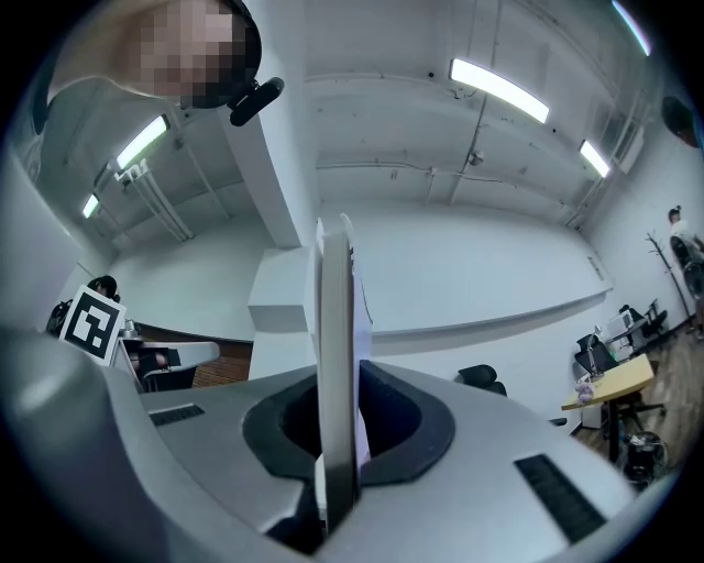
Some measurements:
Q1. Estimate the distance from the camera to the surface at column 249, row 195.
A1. 6.0 ft

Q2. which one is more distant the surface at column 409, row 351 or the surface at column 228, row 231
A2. the surface at column 228, row 231

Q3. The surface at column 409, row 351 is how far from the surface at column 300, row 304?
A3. 2.9 ft

